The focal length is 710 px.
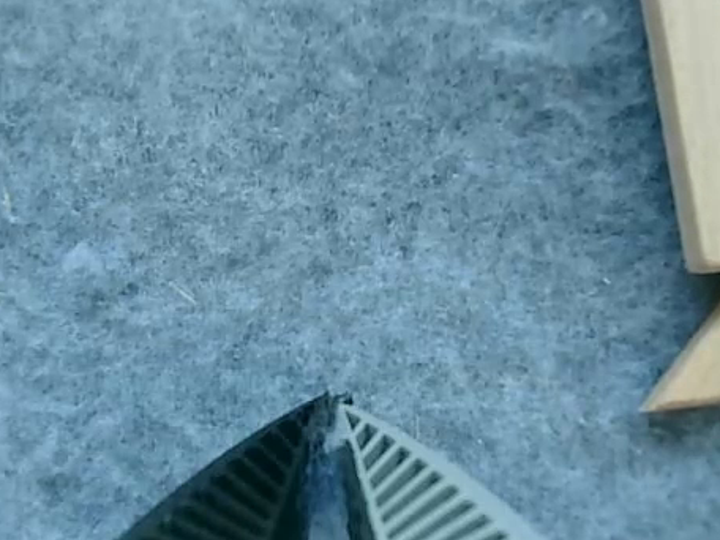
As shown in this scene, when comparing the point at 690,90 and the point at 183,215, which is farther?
the point at 183,215

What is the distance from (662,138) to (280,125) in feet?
0.232

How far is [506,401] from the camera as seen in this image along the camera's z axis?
12.8 cm

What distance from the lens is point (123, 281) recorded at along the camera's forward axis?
141 mm

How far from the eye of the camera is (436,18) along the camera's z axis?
13.7 cm

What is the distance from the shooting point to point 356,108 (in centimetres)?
13.8

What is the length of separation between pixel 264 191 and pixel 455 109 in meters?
0.040

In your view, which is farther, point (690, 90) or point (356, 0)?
point (356, 0)

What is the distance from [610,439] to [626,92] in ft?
0.206

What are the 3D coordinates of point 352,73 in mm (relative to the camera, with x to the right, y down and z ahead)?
(-1, -37, 139)

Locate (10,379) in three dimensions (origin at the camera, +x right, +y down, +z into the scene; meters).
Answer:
(-0.070, 0.022, 0.141)

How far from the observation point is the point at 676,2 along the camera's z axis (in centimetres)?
11.9

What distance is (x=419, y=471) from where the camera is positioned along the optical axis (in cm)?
10.3

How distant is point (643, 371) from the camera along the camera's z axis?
126 mm

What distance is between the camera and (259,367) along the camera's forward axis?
5.35 inches

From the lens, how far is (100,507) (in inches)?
5.36

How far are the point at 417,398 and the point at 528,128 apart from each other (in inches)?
2.12

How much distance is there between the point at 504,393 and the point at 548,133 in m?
0.049

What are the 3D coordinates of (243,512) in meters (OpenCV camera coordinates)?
(-0.016, 0.034, 0.097)

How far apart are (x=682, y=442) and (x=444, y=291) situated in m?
0.049
